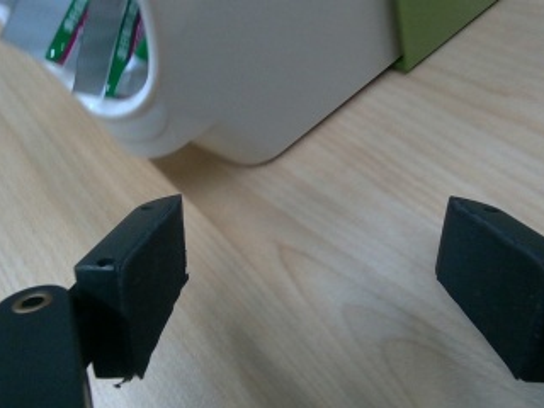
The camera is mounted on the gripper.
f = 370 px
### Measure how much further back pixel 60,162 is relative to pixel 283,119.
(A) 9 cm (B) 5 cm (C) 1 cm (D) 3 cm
(D) 3 cm

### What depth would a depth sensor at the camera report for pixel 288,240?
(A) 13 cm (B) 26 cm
(A) 13 cm

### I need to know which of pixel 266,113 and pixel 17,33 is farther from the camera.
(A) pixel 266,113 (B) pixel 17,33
(A) pixel 266,113

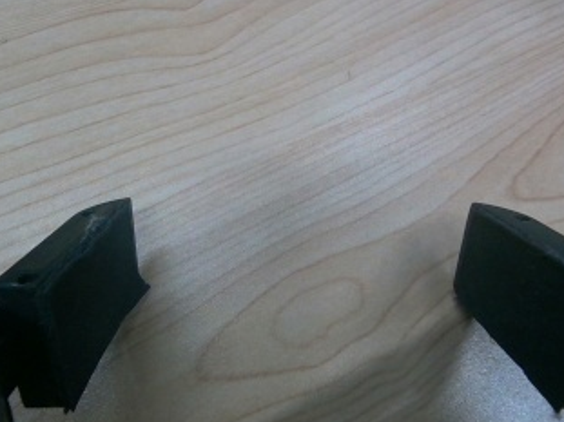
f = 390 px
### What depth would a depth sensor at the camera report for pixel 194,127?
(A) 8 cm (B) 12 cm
(B) 12 cm

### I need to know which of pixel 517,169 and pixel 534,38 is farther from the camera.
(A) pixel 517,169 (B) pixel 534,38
(B) pixel 534,38

